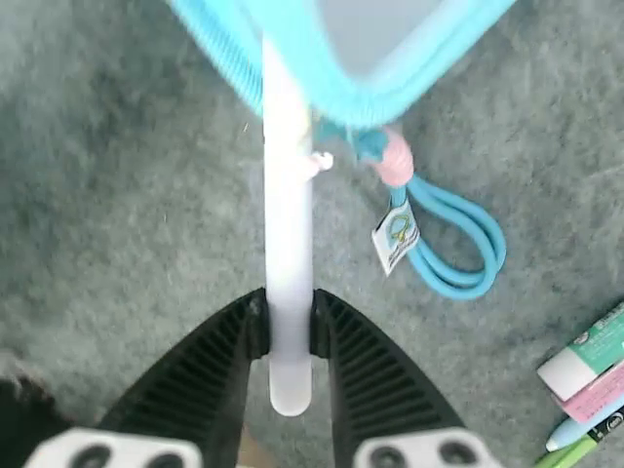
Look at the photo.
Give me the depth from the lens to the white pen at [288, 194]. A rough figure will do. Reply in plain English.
From where the picture was taken, the white pen at [288, 194] is about 12 cm away.
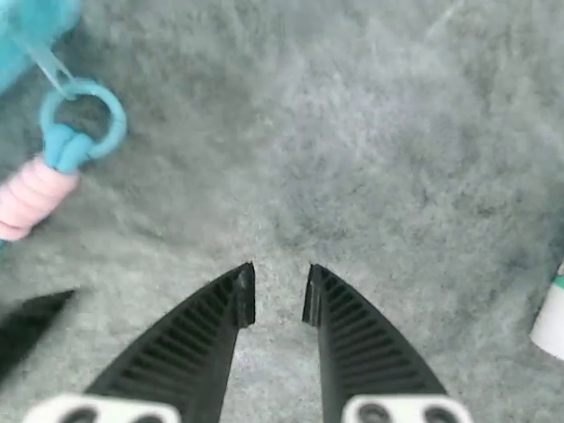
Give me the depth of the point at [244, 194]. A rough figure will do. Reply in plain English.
From where the picture was taken, the point at [244, 194] is about 14 cm away.
